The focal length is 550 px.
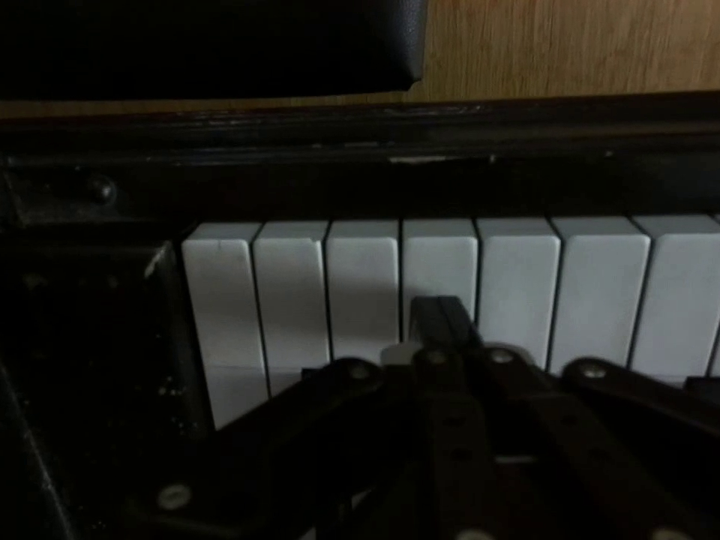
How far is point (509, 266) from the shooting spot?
167mm

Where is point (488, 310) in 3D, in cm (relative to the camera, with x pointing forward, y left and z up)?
(17.4, -4.0, -1.3)

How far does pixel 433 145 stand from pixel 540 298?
0.058 meters

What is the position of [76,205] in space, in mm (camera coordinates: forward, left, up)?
(187, 99, 23)

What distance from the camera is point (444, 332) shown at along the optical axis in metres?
0.144

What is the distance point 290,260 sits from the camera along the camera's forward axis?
17.2 centimetres

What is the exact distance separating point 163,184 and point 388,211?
0.251ft

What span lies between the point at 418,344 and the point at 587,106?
4.37 inches

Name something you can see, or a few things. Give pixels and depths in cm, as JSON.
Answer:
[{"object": "end block", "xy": [80, 323], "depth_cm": 17.4}]

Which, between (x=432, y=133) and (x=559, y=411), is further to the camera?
(x=432, y=133)

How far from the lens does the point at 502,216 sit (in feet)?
0.587

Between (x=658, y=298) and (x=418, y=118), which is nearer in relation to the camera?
(x=658, y=298)

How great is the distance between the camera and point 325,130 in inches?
7.30

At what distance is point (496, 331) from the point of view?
0.580 feet

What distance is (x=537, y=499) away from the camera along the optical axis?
89 mm

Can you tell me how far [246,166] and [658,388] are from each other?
0.131m

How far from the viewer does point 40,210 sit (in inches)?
7.41

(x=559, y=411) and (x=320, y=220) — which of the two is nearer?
(x=559, y=411)
